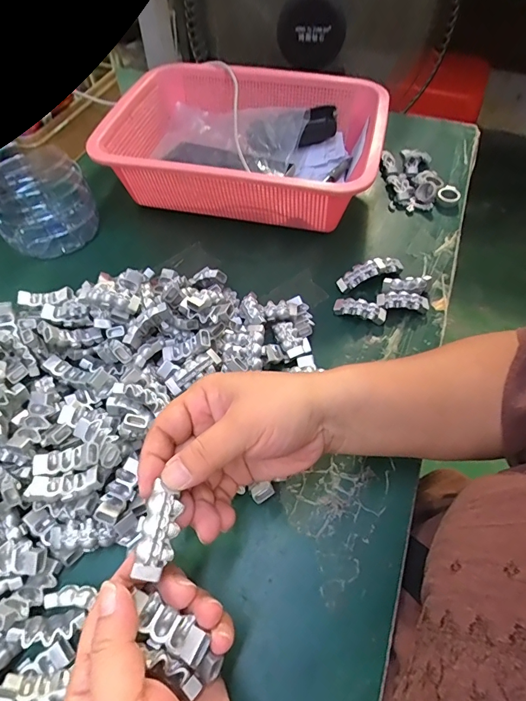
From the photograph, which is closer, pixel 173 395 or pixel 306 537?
pixel 306 537

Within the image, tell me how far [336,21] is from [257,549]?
0.647m

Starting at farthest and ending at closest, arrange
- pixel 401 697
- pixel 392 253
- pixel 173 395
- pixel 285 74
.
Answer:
pixel 285 74, pixel 392 253, pixel 173 395, pixel 401 697

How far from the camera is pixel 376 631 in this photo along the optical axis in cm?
25.6

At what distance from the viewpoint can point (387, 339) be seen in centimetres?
38.1

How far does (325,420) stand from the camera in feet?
0.810

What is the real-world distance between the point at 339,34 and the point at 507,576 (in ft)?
2.169

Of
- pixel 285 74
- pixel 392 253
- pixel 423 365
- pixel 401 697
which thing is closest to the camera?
pixel 401 697

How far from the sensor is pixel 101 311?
0.350 m

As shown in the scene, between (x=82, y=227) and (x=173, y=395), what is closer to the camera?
(x=173, y=395)

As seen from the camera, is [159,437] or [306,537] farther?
[306,537]

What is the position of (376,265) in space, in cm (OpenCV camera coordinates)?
(11.0, -8.3, 40.0)

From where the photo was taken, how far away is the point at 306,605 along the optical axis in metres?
0.266

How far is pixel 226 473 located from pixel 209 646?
8.9cm

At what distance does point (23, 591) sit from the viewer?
26.3cm

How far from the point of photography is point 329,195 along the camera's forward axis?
392 mm

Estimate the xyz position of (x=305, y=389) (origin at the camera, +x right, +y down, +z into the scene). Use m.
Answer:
(0.025, 0.023, 0.242)

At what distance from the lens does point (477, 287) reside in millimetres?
1359

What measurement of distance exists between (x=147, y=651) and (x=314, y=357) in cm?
23.8

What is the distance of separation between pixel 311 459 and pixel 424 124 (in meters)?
0.531

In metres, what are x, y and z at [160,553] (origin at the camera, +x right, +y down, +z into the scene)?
(-0.052, 0.102, 0.207)

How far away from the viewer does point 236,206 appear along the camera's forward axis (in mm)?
447

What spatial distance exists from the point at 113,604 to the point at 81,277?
0.349 meters
